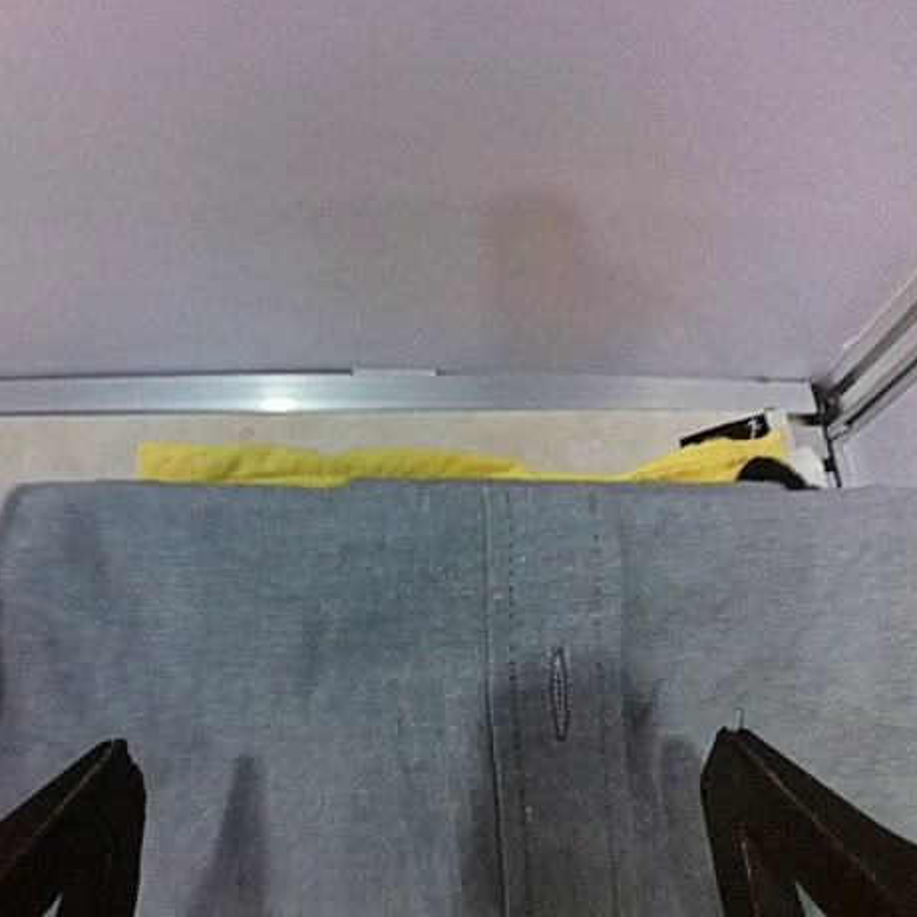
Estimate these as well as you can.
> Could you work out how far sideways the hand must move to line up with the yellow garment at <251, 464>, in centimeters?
5.1 centimeters left
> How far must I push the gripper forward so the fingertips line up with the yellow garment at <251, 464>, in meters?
about 0.119 meters
